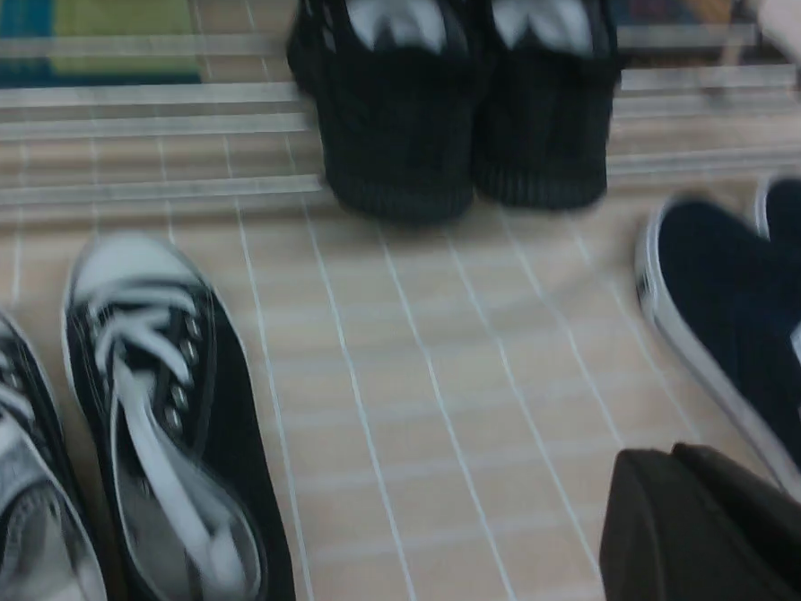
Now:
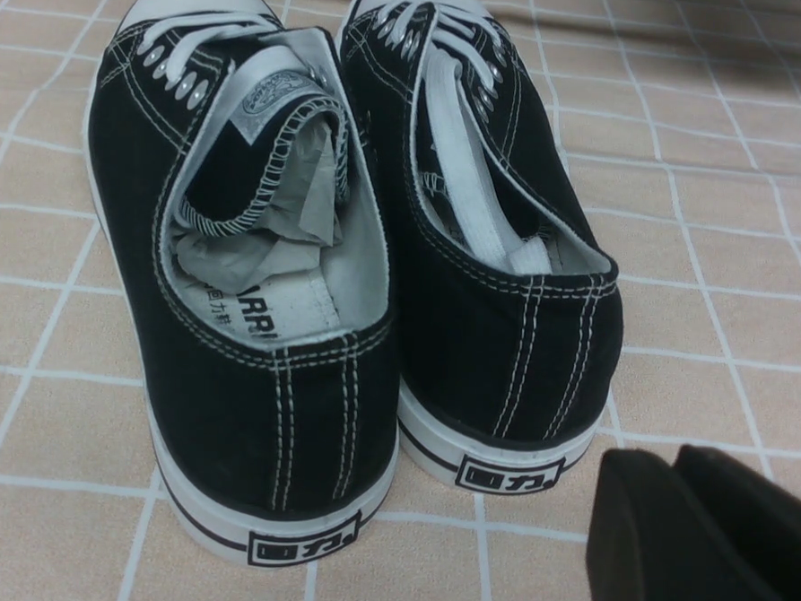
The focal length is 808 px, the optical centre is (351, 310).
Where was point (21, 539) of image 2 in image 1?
out of view
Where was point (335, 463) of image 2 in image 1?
out of view
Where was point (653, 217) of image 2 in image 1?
[340, 410]
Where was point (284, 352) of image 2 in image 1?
out of view
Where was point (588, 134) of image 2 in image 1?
[286, 337]
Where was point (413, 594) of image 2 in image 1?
out of view
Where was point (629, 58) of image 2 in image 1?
[316, 244]
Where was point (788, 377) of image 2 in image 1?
[439, 536]
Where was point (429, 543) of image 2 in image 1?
out of view
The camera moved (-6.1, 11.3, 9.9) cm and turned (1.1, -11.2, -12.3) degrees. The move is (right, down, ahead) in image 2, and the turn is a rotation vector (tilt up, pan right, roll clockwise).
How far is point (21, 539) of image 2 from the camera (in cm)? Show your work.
Same point in image 1: out of view, so can't triangulate
Depth by eye ≈ 22.1 cm
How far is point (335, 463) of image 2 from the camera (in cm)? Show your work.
Same point in image 1: out of view, so can't triangulate
Depth by eye ≈ 18.6 cm
